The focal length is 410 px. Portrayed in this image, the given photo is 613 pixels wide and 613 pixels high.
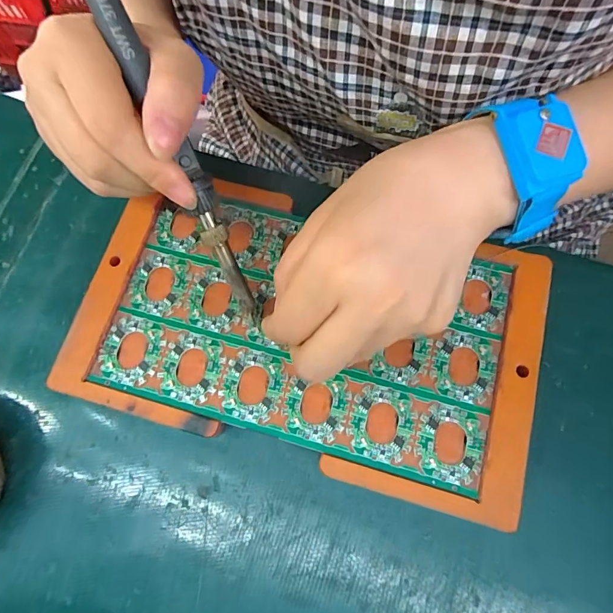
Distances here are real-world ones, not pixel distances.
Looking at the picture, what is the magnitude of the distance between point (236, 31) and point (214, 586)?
0.908ft

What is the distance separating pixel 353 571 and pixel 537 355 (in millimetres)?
140

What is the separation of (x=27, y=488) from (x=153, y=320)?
105 millimetres

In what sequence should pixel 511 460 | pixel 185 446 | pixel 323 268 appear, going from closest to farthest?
pixel 323 268 < pixel 511 460 < pixel 185 446

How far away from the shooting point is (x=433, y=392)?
0.210m

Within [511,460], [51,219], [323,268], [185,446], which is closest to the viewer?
[323,268]

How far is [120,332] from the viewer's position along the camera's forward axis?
22.2cm

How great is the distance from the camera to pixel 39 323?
23.5cm

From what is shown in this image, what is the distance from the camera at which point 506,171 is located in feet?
0.564

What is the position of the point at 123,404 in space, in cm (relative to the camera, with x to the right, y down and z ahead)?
(-9.3, 5.0, 20.7)

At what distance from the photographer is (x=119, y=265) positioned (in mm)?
230

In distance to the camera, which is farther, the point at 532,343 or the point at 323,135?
the point at 323,135

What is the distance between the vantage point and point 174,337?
22.2 centimetres

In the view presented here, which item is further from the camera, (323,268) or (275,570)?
(275,570)

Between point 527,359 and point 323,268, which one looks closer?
point 323,268

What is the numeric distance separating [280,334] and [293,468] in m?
0.082

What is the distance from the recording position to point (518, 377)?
0.206 m

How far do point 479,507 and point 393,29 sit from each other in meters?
0.211

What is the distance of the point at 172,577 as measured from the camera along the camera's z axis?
19.7cm

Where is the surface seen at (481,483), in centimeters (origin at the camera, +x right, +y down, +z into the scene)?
(8.3, 8.4, 19.5)

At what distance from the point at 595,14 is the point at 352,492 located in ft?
0.710

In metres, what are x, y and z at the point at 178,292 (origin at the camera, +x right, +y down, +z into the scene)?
(-0.072, -0.008, 0.229)

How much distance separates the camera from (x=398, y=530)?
0.658 feet
